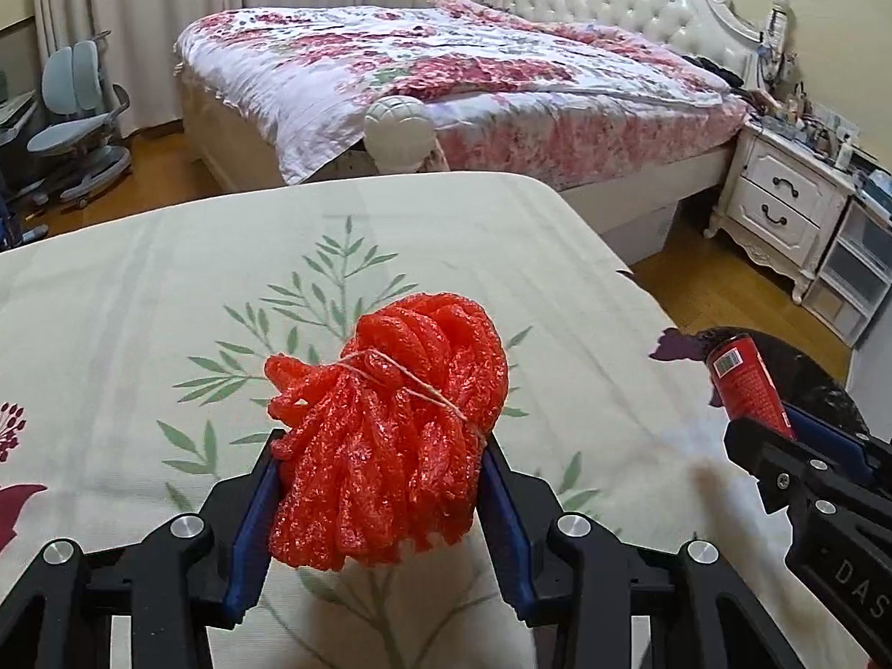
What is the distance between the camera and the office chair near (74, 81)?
1614 millimetres
